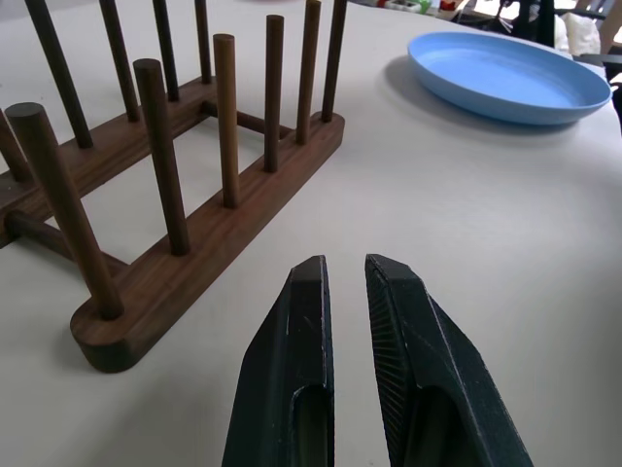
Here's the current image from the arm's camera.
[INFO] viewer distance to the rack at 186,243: 6.4 in
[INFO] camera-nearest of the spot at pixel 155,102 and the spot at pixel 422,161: The spot at pixel 155,102
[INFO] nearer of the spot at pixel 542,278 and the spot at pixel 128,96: The spot at pixel 542,278
